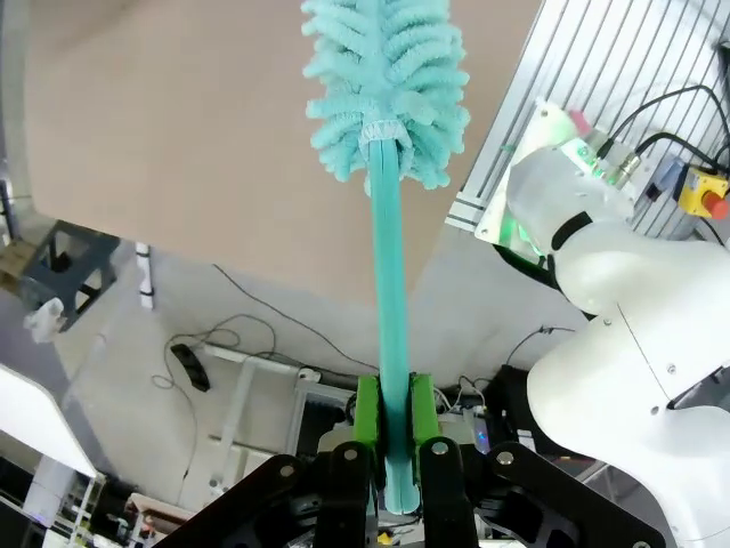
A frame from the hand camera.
Hey, which is nearer the camera, the point at <355, 362> or the point at <649, 222>?
Answer: Going with the point at <649, 222>.
Which is farther out, the point at <32, 324> or the point at <149, 130>?
Answer: That's the point at <32, 324>.
What is the distance between the camera and the point at <548, 227>?
Answer: Looks like 18.6 inches.
Taking 2 inches as the threshold, is the point at <406, 381> beyond it from the camera?
Answer: Yes
Depth reading at the point at <183, 429>?
Answer: 99.2 inches.
Let me check the distance from the point at <649, 222> to the point at <406, 381>.
Answer: About 27.5 inches.
Estimate the real-world distance between the point at <183, 429> and the point at <548, 227>.
Answer: Straight line: 108.8 inches.
